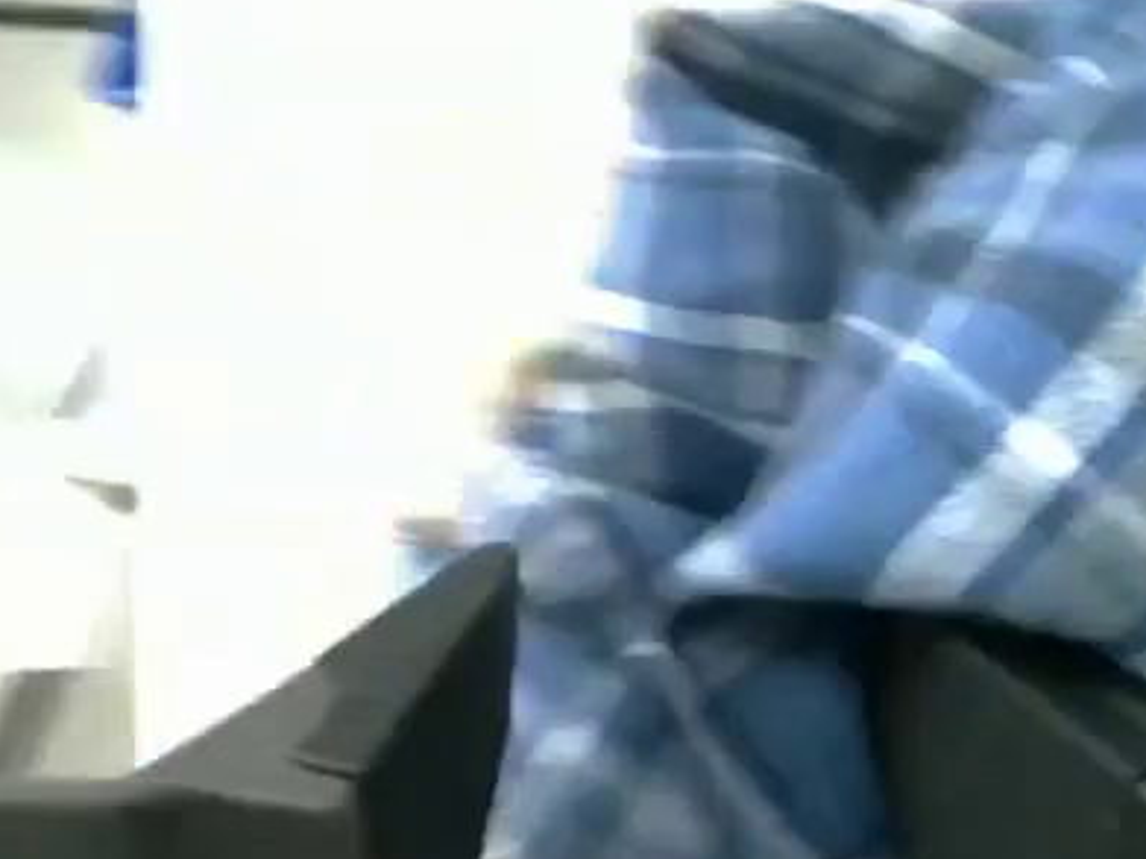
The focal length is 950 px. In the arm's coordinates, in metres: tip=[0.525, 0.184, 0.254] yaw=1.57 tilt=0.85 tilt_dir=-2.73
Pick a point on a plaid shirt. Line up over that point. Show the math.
Plaid shirt: pixel (1050, 356)
Where the gripper would land: (699, 593)
Offset right in the picture ≈ 0.040 m
Offset up in the picture ≈ 0.007 m
Picture right, in the arm's axes = (cos(yaw), sin(yaw)) = (cos(1.57), sin(1.57)) = (0.001, 1.000)
Picture up, in the arm's axes = (-sin(yaw), cos(yaw)) = (-1.000, 0.001)
Move = offset right × picture right + offset up × picture up = 0.040 × (0.001, 1.000) + 0.007 × (-1.000, 0.001) = (-0.007, 0.040) m
Target = tip + move = (0.525, 0.184) + (-0.007, 0.040) = (0.518, 0.224) m
Distance to move = √((-0.007)² + 0.040²) = 0.041 m
Lined up to begin with (within 0.02 m)? 0.041 ≥ 0.02, so no
